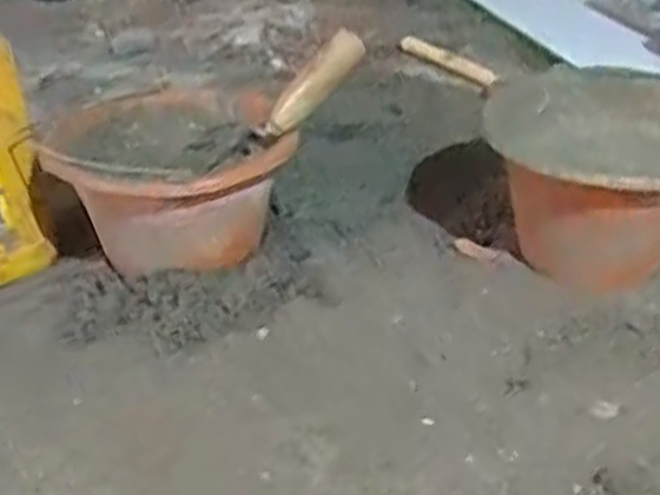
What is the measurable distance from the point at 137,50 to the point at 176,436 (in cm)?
101.4

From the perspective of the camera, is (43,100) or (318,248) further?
(43,100)

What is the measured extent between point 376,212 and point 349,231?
0.049m

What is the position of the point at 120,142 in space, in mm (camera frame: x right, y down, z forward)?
(-227, -115, 1017)

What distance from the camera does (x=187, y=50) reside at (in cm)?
168.9

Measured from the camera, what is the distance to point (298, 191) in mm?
1154

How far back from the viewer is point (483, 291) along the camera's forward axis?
0.960 meters

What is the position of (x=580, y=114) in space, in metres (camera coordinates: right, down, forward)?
(0.279, -0.148, 1.019)

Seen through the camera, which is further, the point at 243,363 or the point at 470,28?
the point at 470,28

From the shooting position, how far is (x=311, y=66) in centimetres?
90.2

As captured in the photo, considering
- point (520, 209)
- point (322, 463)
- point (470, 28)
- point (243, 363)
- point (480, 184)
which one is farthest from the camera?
point (470, 28)

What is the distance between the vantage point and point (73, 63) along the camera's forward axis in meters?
1.653

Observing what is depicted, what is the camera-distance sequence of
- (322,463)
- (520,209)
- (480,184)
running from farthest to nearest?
1. (480,184)
2. (520,209)
3. (322,463)

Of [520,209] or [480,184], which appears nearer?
[520,209]

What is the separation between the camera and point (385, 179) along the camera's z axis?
46.07 inches

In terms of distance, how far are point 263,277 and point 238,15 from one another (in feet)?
3.199

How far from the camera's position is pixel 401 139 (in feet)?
4.118

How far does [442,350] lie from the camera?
896mm

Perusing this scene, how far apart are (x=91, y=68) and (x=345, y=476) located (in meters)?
1.083

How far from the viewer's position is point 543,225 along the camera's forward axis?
0.961m

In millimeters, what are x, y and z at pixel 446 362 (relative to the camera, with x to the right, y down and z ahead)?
(112, 110, 885)

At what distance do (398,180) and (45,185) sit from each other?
0.425 meters

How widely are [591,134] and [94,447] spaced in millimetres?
602
